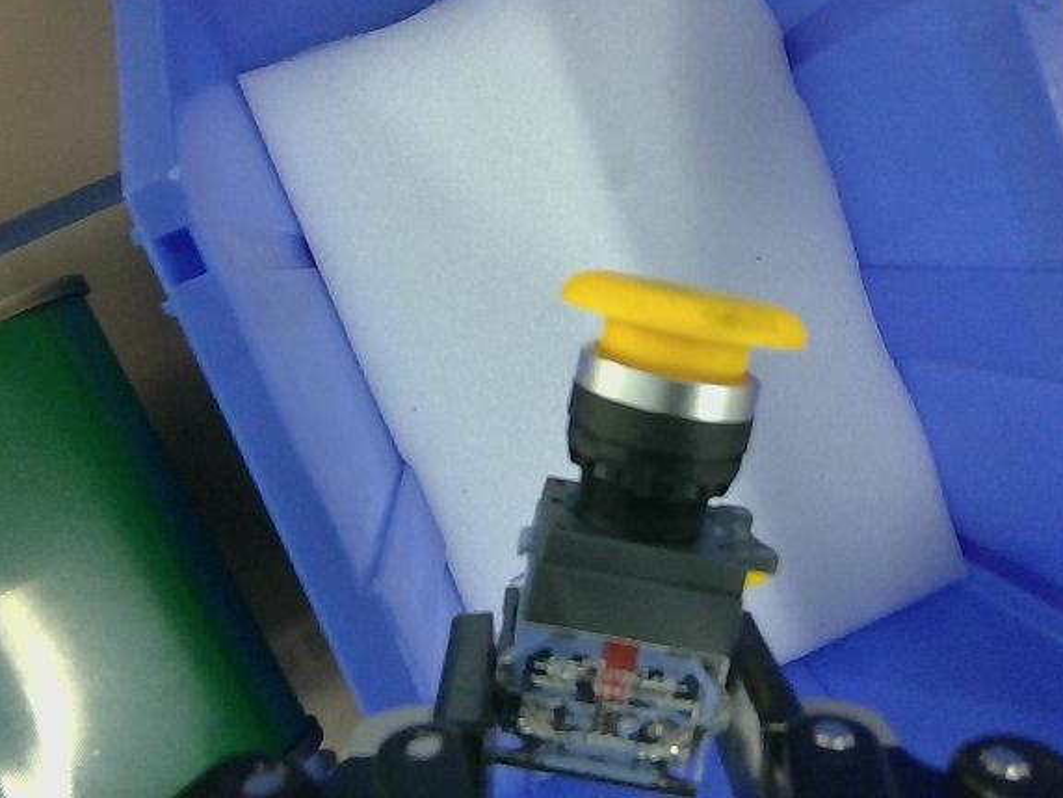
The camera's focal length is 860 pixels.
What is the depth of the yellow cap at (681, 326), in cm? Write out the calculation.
Physical span ≈ 1.4 cm
Opposite edges: (671, 378), (690, 287)
Apparent span = sqrt((690 - 671)^2 + (378 - 287)^2) = 93 px
Distance from the camera = focal length * physical span / apparent span = 860 * 1.4 / 93 = 12.9 cm
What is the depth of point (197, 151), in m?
0.198
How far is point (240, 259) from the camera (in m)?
0.196
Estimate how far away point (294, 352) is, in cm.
21.2
